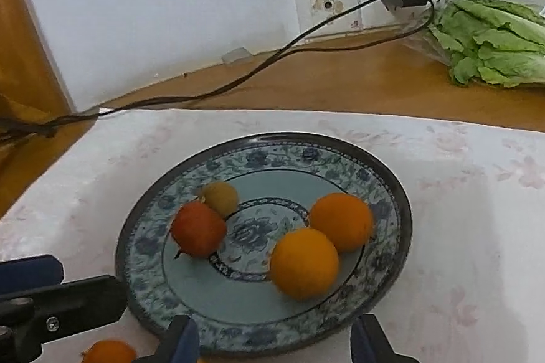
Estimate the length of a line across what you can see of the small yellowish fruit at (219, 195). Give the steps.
Physical size: about 2.5 cm
Edges: (206, 184), (236, 209)
Apparent size = sqrt((236 - 206)^2 + (209 - 184)^2) = 39 px
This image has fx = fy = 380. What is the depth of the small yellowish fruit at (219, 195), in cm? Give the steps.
Distance = focal length * physical size / apparent size = 380 * 2.5 / 39 = 24.4 cm
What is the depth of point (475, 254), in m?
0.199
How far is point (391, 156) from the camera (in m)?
0.273
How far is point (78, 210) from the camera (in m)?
0.290
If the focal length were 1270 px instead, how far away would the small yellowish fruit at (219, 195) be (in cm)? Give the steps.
Distance = focal length * physical size / apparent size = 1270 * 2.5 / 39 = 81.4 cm
